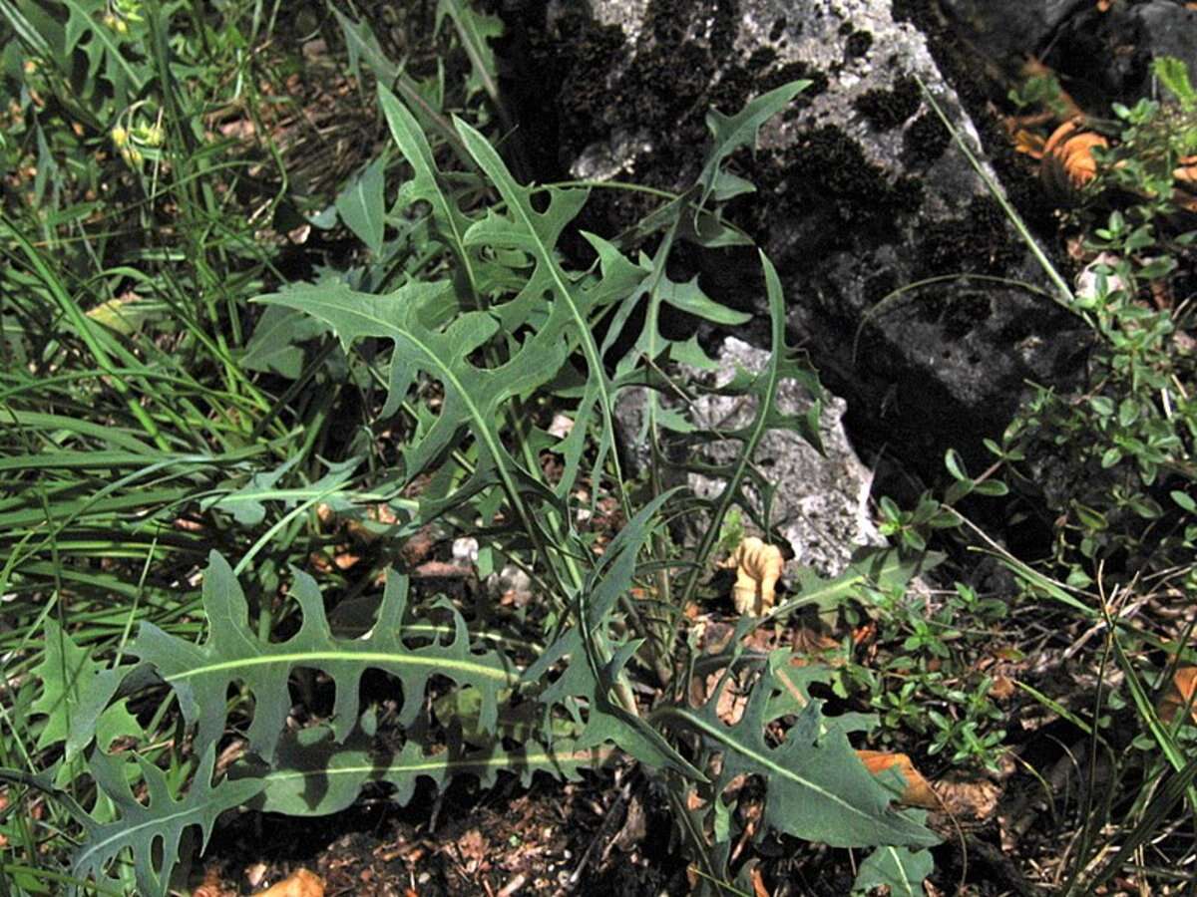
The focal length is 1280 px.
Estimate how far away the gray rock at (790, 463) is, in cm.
49.9
